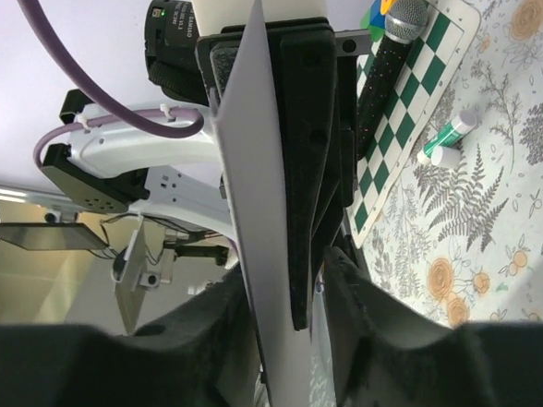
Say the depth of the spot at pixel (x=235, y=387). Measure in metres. 0.090 m
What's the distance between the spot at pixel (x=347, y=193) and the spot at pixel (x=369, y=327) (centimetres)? 15.6 cm
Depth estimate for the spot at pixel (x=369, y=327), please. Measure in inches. 2.8 in
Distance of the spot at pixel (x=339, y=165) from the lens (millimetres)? 202 mm
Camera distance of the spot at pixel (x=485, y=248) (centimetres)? 31.6 cm
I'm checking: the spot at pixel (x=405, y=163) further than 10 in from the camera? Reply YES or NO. YES
